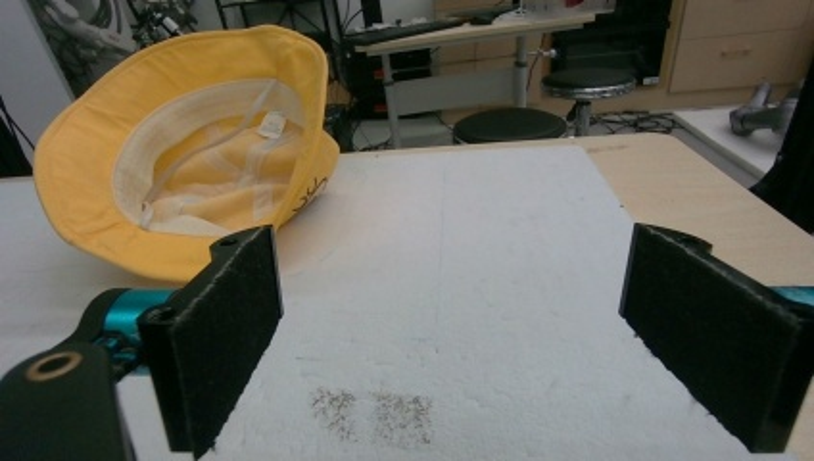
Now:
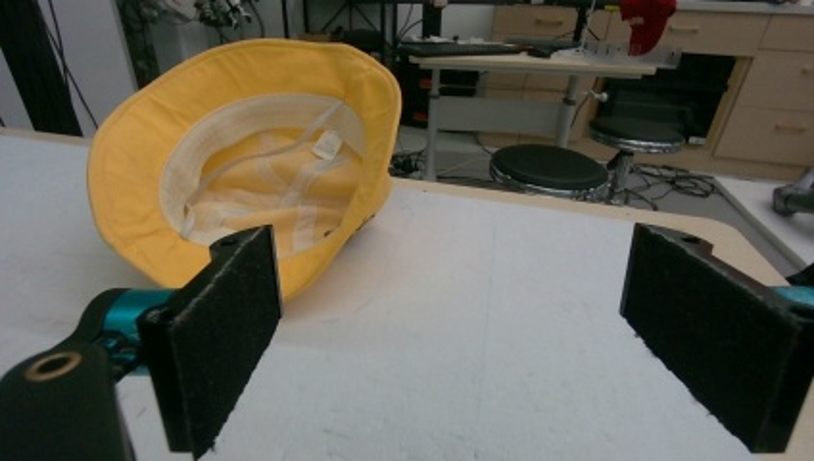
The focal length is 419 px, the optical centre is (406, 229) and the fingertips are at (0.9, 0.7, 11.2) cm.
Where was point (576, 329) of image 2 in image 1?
[524, 238]
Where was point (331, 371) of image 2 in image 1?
[299, 313]
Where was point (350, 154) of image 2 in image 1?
[295, 130]
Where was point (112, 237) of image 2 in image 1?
[70, 234]
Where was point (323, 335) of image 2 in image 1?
[290, 286]
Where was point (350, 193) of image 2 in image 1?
[295, 160]
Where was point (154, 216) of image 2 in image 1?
[110, 211]
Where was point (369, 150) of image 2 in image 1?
[306, 117]
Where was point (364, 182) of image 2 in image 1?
[304, 143]
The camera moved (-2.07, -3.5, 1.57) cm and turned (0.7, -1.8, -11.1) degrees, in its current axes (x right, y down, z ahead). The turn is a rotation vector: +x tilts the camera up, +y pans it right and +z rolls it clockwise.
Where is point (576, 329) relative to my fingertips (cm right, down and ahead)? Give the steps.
In image 1: (524, 238)
Lens distortion: small
With the camera's turn undone = (524, 238) rotated by (-0.7, 1.8, 11.1) degrees = (534, 267)
Shift in y = 267 - 329 = -62 px
Pixels from centre = 267 - 229 = 38 px
Depth = (focal length * move down - pixels from centre * move ahead) / shift = (419 * (-3.5) - 38 * 1.57) / (-62) = (-1466.5 - 59.66) / (-62) = -1526.16 / (-62) = 24.6 cm
Right of the camera = (x - centre x) * depth / focal length = (576 - 406) * 24.6 / 419 = 10.0 cm
Down from the camera = (y - centre y) * depth / focal length = (329 - 229) * 24.6 / 419 = 5.9 cm
From the fingertips = (right, down, depth) - fingertips = (10.0, 5.9, 24.6) - (0.9, 0.7, 11.2) = (9.1, 5.2, 13.4) cm
Is that point where the fingertips would close? no
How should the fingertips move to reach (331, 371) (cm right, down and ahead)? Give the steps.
In image 1: (299, 313)
Lens distortion: small
With the camera's turn undone = (299, 313) rotated by (-0.7, 1.8, 11.1) degrees = (298, 297)
Shift in y = 297 - 371 = -74 px
Pixels from centre = 297 - 229 = 68 px
Depth = (focal length * move down - pixels from centre * move ahead) / shift = (419 * (-3.5) - 68 * 1.57) / (-74) = (-1466.5 - 106.76) / (-74) = -1573.26 / (-74) = 21.3 cm
Right of the camera = (x - centre x) * depth / focal length = (331 - 406) * 21.3 / 419 = -3.8 cm
Down from the camera = (y - centre y) * depth / focal length = (371 - 229) * 21.3 / 419 = 7.2 cm
From the fingertips = (right, down, depth) - fingertips = (-3.8, 7.2, 21.3) - (0.9, 0.7, 11.2) = (-4.7, 6.5, 10.1) cm
Is that point where the fingertips would close? no
